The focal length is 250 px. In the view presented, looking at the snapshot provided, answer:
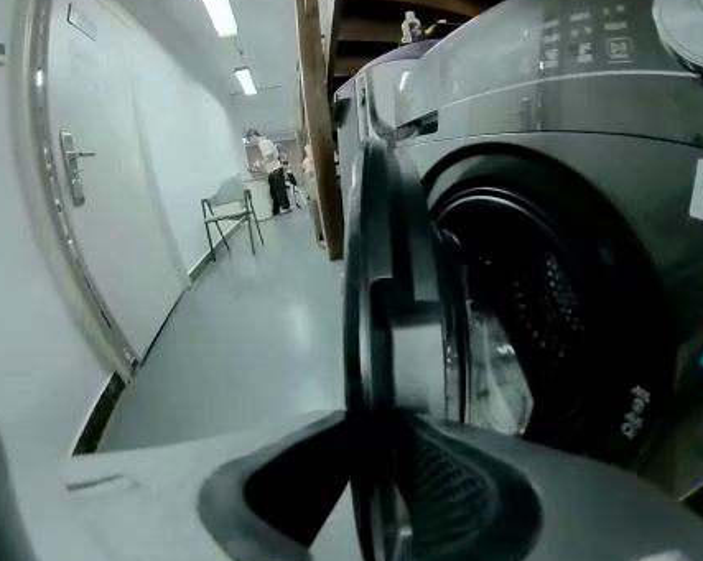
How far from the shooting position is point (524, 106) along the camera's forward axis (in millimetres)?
155

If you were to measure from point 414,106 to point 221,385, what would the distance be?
109.7 cm

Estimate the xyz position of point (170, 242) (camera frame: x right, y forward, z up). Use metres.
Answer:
(-1.378, 1.691, 0.296)

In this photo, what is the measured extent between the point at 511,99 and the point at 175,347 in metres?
1.580

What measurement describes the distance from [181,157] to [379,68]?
2250 mm

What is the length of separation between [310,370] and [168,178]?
1975 mm

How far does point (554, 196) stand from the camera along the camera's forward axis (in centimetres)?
14.9

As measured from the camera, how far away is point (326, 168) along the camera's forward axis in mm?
1677

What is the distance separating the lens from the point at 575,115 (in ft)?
0.381

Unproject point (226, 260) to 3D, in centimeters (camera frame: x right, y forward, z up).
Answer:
(-128.1, 243.7, 20.8)

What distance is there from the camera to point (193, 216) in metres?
2.204

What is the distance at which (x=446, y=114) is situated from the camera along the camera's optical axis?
263mm

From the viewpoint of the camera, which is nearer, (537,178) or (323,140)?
(537,178)

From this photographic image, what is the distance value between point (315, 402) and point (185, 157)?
8.510 ft

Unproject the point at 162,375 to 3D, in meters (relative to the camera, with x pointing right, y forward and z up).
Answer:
(-0.903, 0.991, -0.436)

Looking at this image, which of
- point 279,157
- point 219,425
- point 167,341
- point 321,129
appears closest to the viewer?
point 219,425

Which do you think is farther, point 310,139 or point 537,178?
point 310,139

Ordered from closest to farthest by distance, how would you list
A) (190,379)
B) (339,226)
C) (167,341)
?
1. (190,379)
2. (167,341)
3. (339,226)

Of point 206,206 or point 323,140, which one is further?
point 206,206

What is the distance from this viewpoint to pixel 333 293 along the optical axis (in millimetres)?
1482

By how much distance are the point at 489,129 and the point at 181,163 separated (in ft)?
8.837

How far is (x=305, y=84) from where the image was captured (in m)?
1.423

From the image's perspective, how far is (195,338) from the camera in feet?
4.090
